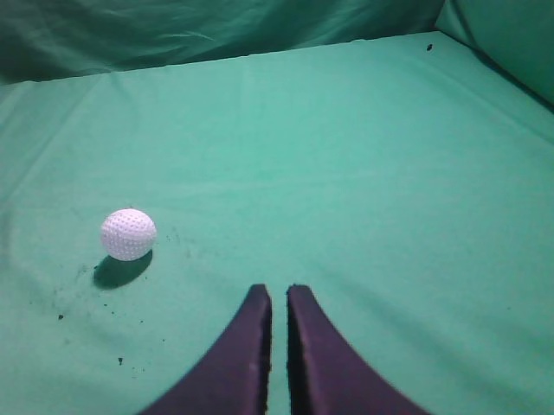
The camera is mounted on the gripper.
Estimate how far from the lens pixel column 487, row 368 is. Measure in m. Estimated at 0.215 m.
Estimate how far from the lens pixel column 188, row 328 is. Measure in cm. Its depth is about 26.0 cm.
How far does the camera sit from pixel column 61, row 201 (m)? Somewhere near 0.387 m.
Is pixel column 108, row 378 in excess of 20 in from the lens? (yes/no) no
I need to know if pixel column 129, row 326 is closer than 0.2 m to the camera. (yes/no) no
